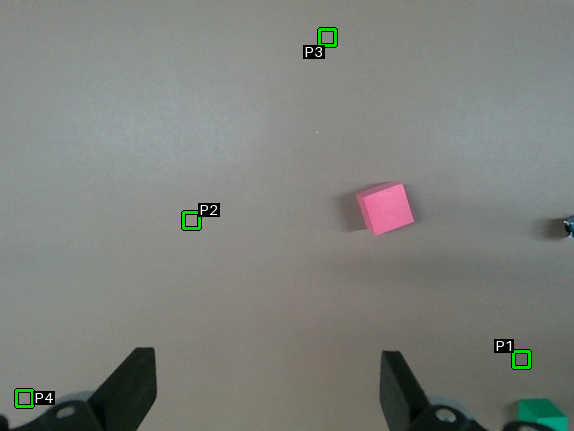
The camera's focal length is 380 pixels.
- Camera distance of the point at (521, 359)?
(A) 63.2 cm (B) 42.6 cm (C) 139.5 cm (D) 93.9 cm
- (A)
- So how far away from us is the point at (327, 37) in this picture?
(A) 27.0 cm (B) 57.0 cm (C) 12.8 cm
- (B)
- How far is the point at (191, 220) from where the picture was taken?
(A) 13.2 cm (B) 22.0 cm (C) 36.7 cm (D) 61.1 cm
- (D)
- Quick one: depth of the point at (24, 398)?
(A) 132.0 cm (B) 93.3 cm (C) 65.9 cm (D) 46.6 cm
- (C)
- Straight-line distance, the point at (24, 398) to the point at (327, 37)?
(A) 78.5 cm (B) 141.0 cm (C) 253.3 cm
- (A)
